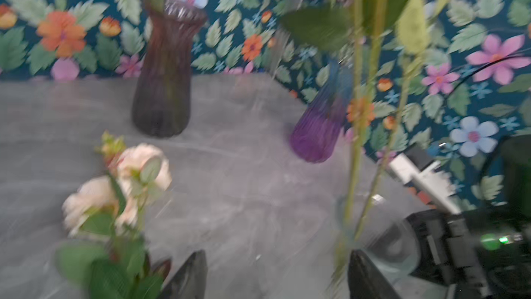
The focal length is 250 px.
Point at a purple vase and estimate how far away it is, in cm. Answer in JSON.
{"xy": [315, 134], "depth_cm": 55.3}
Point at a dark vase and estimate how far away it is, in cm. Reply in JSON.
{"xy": [161, 103], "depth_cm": 43.4}
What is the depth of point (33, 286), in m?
0.246
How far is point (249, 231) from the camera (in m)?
0.382
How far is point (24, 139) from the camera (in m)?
0.363
